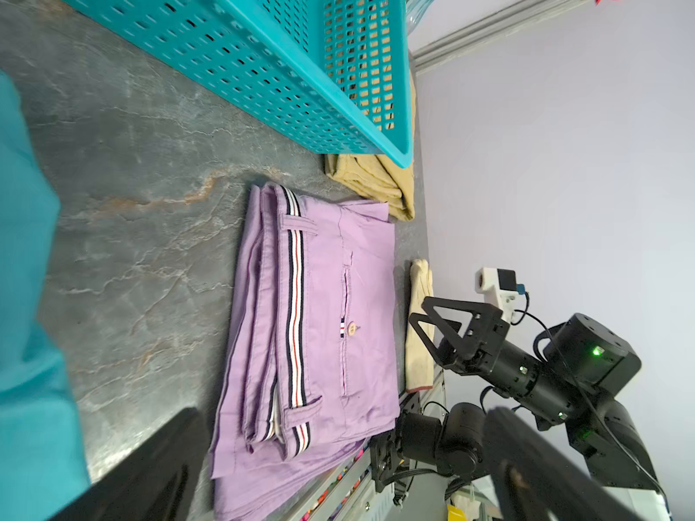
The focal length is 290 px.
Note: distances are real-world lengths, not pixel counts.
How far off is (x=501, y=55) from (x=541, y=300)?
53.9 cm

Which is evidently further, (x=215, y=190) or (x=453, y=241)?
(x=453, y=241)

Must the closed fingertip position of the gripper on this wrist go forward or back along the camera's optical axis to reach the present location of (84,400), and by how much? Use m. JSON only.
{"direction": "forward", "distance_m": 0.052}

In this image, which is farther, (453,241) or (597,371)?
(453,241)

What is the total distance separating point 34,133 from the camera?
137 mm

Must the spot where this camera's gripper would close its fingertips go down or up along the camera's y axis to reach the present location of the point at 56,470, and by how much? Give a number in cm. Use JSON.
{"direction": "down", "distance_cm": 3.5}

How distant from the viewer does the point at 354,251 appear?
1.160 feet

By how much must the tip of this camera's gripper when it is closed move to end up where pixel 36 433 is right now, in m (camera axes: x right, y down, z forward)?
(-0.125, 0.017, 0.020)

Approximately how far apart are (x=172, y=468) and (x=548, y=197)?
785mm

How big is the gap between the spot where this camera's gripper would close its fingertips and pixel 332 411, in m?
0.210

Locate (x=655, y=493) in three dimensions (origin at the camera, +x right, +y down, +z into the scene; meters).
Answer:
(0.311, 0.221, 0.309)

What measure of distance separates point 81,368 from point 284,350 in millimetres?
129

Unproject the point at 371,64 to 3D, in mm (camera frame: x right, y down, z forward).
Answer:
(26, -203, 320)

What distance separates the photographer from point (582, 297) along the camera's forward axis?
0.642 meters

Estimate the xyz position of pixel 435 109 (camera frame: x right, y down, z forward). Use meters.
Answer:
(0.226, -0.368, 0.764)

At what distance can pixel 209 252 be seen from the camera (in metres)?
0.218

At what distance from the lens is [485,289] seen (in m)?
0.384

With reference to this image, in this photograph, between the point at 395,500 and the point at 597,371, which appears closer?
the point at 597,371

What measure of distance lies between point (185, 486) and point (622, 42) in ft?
2.988

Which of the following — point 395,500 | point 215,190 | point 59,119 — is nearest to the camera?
point 59,119

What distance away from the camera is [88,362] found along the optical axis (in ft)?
0.493

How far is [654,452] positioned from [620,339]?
50.3 centimetres

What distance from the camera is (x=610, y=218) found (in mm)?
615

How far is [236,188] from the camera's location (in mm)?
244

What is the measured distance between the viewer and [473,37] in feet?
2.262

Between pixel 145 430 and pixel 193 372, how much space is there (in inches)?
1.53

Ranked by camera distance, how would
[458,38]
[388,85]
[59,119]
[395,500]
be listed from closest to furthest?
[59,119] < [388,85] < [395,500] < [458,38]
